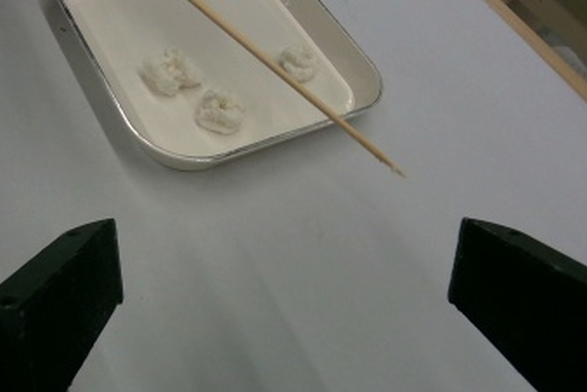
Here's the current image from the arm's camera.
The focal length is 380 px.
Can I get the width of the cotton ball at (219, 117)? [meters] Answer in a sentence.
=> For the cotton ball at (219, 117), the width is 0.020 metres.
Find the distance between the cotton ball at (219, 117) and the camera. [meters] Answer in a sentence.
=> The depth of the cotton ball at (219, 117) is 0.174 metres.
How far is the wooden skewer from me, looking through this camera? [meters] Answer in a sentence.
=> The wooden skewer is at a depth of 0.189 metres.
